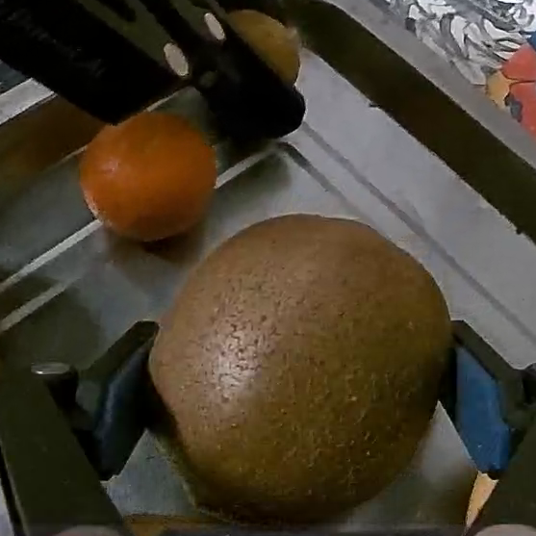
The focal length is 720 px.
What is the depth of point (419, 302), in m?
0.127
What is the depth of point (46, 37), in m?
0.111
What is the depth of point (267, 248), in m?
0.129
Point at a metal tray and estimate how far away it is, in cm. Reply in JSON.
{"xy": [396, 145], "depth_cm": 21.2}
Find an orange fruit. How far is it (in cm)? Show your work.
Position in the image: (150, 171)
Endpoints: (85, 202), (213, 154)
Span in the image = √((213 − 85)² + (202 − 154)²) = 137 px
True span ≈ 3.4 cm
Distance from the camera = focal length × true span ÷ span in the image = 720 × 3.4 ÷ 137 = 17.9 cm
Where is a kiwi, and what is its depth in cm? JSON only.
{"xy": [300, 349], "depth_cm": 11.4}
